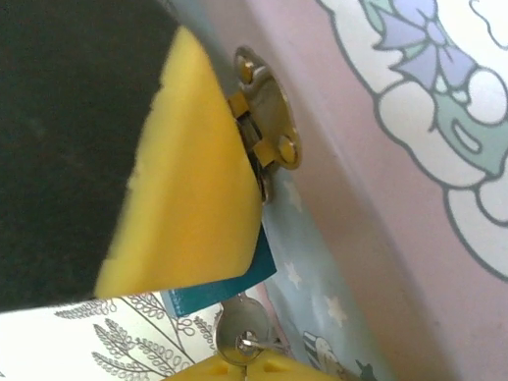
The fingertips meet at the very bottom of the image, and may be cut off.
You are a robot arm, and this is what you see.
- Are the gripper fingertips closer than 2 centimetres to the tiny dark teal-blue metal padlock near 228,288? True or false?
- False.
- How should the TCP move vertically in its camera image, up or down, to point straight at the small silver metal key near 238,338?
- Up.
